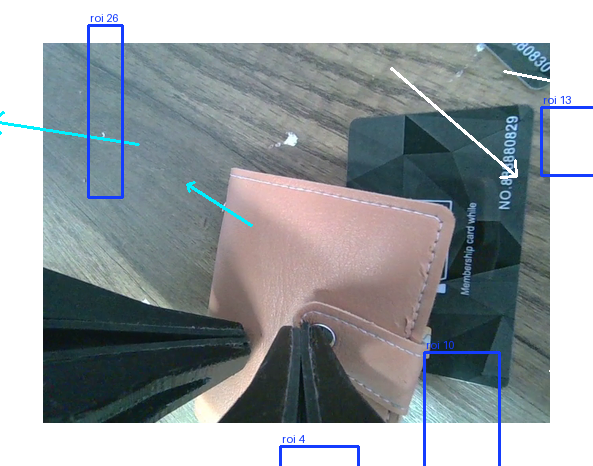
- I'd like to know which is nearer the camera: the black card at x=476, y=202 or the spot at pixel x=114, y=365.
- the spot at pixel x=114, y=365
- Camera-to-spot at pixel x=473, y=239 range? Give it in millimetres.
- 95mm
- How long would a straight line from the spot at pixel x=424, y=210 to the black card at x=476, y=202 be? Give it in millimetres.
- 23mm
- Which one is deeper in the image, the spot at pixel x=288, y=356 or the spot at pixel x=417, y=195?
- the spot at pixel x=417, y=195
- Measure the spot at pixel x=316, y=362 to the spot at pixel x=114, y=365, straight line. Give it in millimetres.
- 49mm
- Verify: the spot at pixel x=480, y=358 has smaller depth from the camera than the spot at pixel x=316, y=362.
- no
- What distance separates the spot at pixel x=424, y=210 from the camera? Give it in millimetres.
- 84mm
